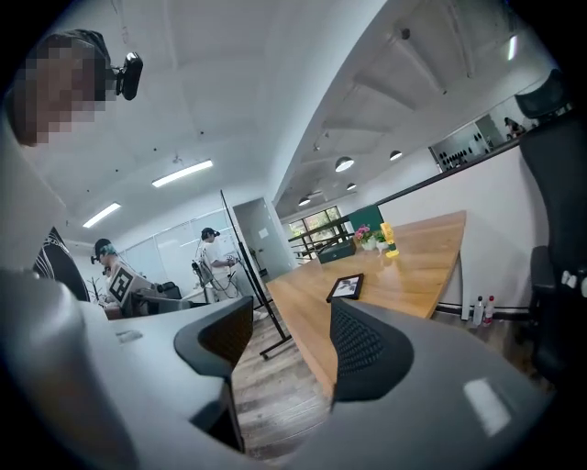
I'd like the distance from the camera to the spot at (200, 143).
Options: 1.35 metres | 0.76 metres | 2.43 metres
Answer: 2.43 metres
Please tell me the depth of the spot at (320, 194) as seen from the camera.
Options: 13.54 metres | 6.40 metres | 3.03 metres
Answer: 6.40 metres
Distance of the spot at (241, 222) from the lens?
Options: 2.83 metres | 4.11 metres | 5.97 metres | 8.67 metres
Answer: 4.11 metres
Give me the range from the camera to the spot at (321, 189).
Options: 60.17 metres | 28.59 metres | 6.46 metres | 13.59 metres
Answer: 6.46 metres
